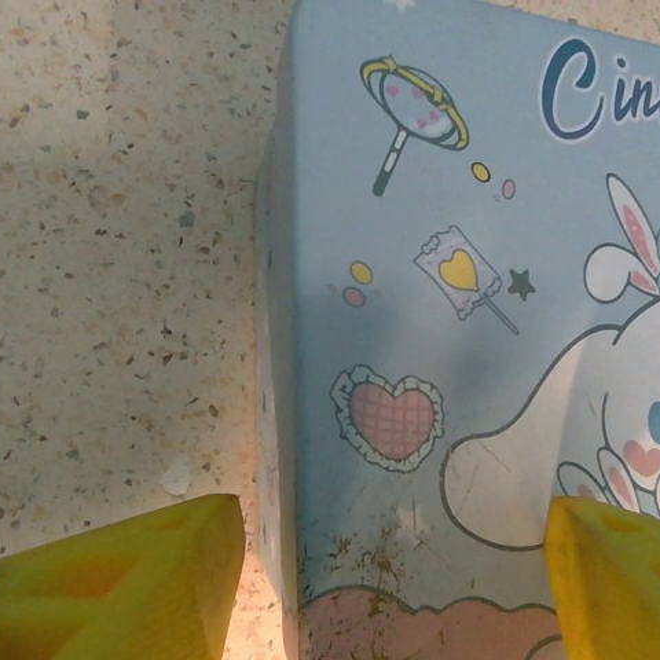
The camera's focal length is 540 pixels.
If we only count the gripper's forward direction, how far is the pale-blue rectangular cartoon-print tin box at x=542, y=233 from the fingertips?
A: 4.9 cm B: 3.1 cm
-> B
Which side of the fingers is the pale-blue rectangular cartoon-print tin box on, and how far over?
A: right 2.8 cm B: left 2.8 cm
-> A
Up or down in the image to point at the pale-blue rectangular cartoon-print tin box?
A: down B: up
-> B
